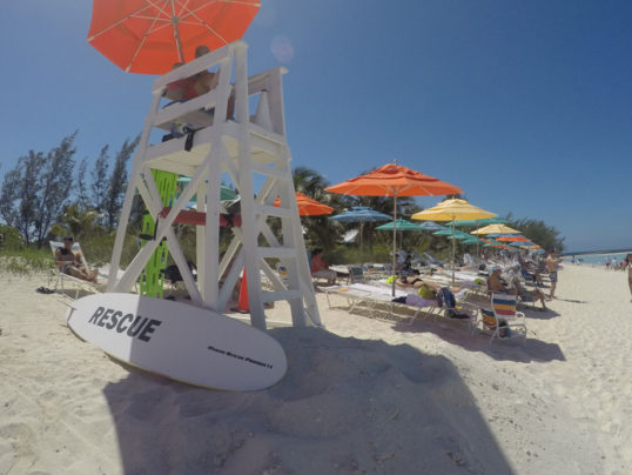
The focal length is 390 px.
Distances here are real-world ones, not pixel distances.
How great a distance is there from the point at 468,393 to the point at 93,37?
5.26 m

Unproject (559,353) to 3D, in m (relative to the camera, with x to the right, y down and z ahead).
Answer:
(3.75, 1.77, 5.70)

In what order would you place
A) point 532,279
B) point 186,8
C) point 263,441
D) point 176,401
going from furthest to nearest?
point 532,279 → point 186,8 → point 176,401 → point 263,441

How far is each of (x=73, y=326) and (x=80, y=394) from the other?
1.65 meters

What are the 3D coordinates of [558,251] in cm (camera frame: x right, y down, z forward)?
(3836, 218, 5747)

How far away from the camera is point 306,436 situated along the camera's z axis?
2.67 metres

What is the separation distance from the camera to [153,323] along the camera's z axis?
3.59 m

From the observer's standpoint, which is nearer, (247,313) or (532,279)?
(247,313)

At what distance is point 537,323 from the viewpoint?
7808mm

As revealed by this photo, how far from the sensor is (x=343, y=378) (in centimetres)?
312

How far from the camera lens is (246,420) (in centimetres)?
275

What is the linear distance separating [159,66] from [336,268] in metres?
10.9

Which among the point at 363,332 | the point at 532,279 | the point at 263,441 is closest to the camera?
the point at 263,441

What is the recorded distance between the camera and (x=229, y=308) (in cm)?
703

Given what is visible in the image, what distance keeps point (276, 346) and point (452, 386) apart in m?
1.51

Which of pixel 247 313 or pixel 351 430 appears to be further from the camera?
pixel 247 313

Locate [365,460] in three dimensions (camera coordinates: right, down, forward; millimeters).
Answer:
(324, 1350, 2472)

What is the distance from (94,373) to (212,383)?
3.66 ft

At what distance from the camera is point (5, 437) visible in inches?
106

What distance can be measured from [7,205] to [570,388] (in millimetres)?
31229

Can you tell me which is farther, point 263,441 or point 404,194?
point 404,194

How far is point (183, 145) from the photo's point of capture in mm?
3949

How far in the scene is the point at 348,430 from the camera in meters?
2.68
